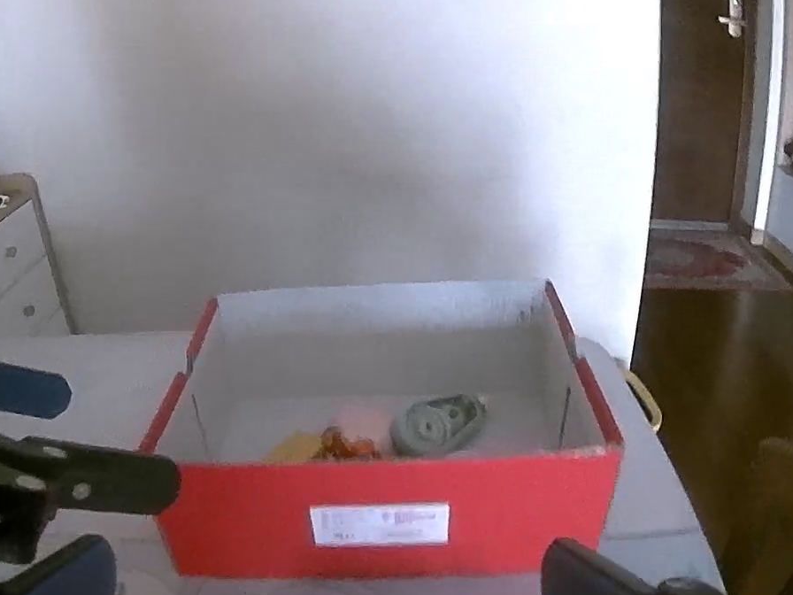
Q1. Give me the width of the red box, please. Roughly is fine. Tell me briefly.
A1. Somewhere near 28 centimetres.

